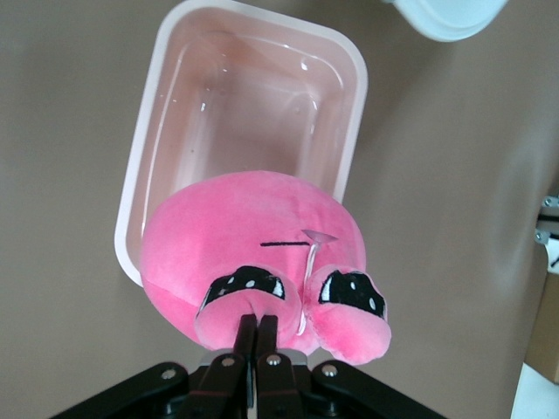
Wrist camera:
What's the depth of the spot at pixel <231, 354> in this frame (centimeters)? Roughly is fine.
About 12 cm from the camera.
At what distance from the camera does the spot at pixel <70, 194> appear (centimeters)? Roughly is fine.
48 cm, roughly.
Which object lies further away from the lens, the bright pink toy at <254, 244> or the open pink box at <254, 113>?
That would be the open pink box.
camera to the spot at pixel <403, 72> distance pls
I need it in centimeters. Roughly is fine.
The camera is 52 cm from the spot at pixel <403, 72>.
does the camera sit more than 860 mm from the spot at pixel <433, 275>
Nope.
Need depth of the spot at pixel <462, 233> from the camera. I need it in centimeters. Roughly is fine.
Approximately 54 cm.
